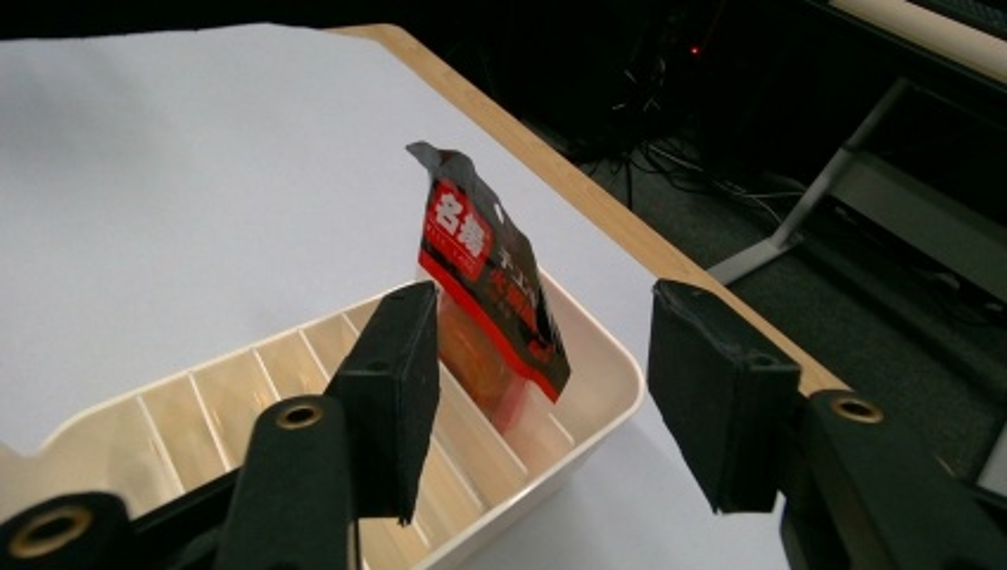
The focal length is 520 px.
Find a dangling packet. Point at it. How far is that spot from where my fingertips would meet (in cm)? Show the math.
Where the fingertips would meet: at (543, 314), depth ≈ 11.2 cm
Dangling packet: at (502, 343), depth ≈ 22.7 cm
Forward = object depth − fingertip depth = 22.7 − 11.2 = 11.5 cm
Right of the fingertips ≈ -0.9 cm
Down from the fingertips ≈ 1.9 cm
Total distance = √(forward² + right² + down²) = √(11.5² + (-0.9)² + 1.9²) = 11.7 cm
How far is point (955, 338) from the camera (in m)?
1.576
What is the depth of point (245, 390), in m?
0.267
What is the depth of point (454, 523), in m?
0.260
